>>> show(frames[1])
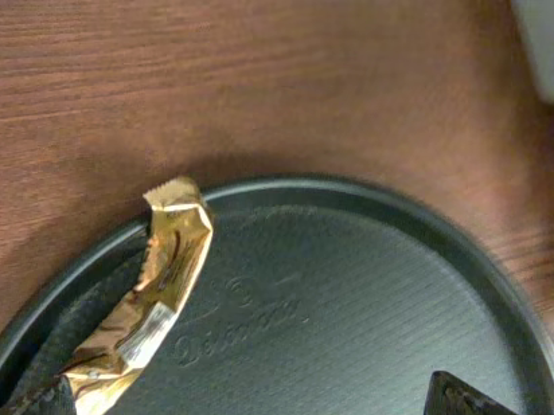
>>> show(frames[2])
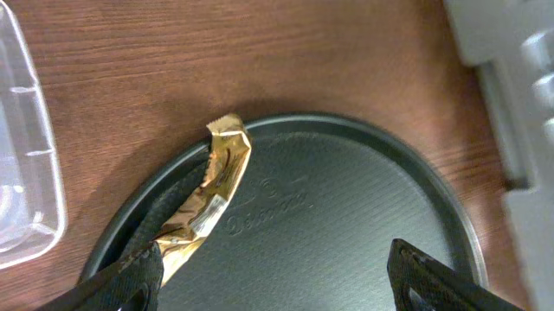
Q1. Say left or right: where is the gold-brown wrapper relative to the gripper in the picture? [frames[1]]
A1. left

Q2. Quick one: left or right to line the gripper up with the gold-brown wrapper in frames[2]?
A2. left

